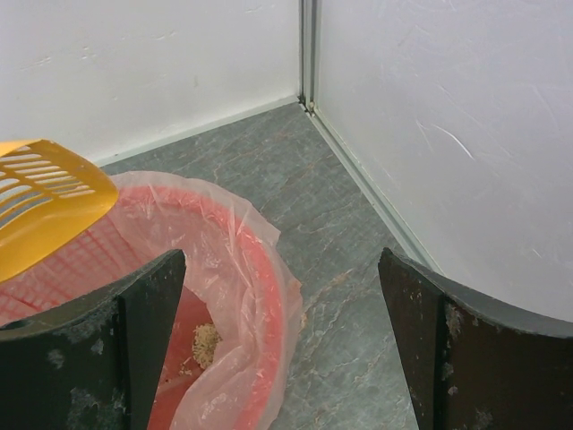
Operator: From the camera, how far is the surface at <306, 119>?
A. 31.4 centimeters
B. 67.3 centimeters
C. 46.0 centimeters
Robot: B
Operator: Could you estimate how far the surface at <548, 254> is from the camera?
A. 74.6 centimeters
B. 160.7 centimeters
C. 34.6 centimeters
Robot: C
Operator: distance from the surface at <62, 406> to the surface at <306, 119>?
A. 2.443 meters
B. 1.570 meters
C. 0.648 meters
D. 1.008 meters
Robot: C
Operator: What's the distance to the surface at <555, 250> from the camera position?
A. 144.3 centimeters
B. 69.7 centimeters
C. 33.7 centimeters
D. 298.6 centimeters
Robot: C
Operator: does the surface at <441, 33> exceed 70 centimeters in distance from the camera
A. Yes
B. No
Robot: B
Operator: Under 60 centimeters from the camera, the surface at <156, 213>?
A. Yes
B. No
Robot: A
